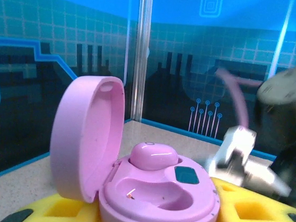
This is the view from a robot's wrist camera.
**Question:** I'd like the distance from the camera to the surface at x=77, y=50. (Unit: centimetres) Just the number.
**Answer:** 62.4

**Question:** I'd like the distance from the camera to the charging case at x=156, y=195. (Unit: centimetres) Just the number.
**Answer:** 6.9

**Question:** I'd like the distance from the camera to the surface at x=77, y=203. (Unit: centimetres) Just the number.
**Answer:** 6.7

